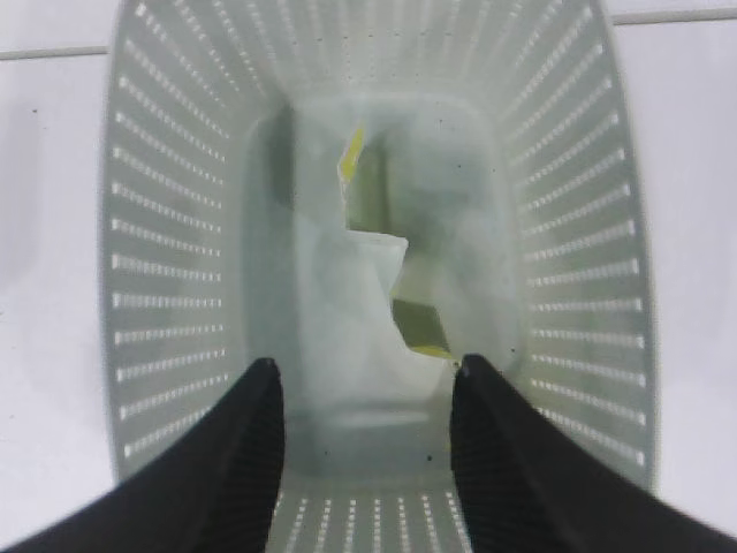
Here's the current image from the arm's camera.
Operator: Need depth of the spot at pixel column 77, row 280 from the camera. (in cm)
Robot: 25.4 cm
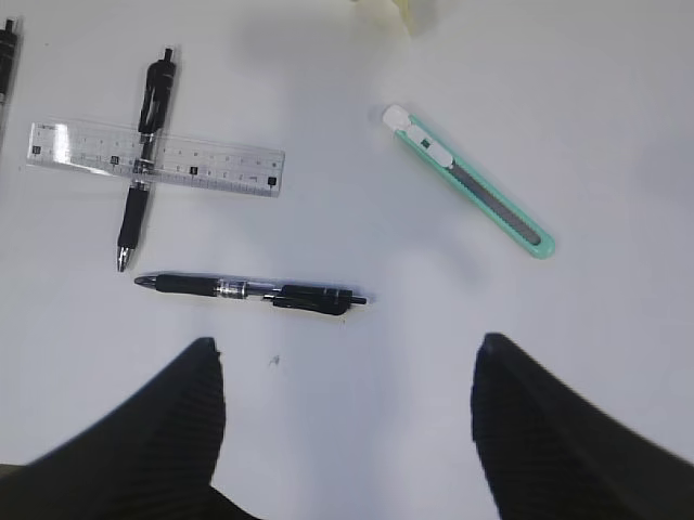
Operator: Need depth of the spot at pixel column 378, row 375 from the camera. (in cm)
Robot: 32.2 cm
